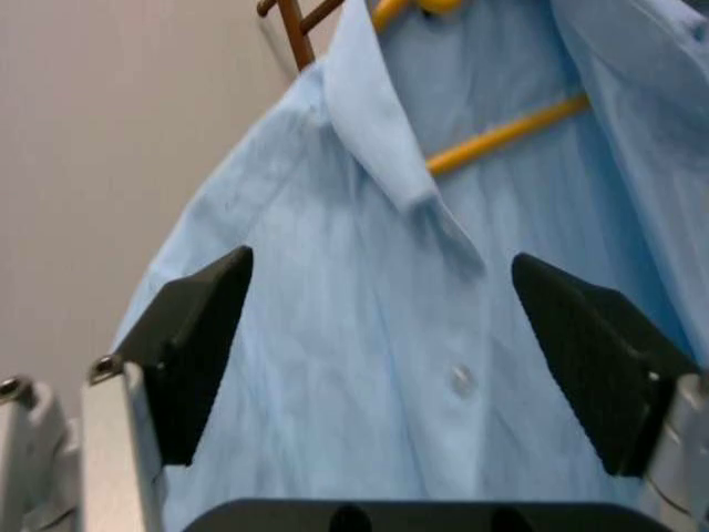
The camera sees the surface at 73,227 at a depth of 428 mm.
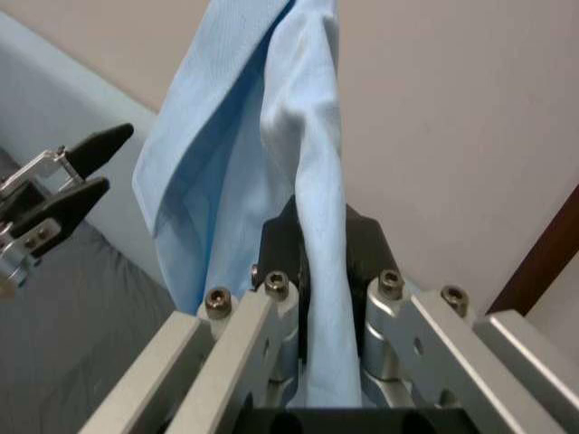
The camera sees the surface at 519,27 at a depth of 460 mm.
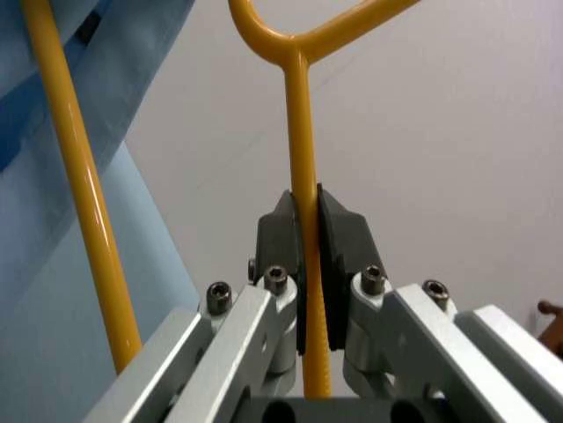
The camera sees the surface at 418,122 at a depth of 713 mm.
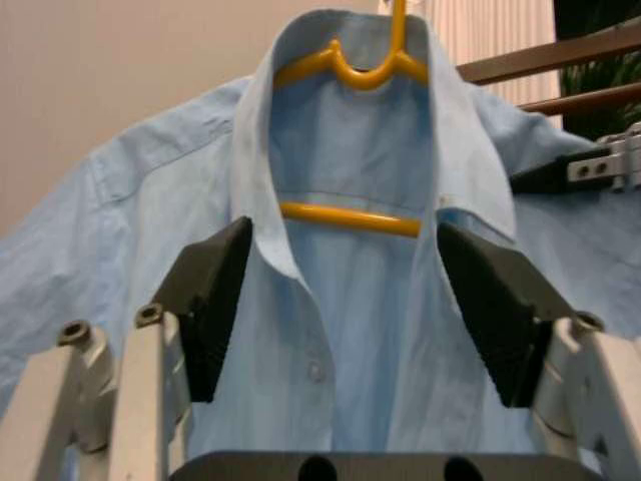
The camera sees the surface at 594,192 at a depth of 248 mm.
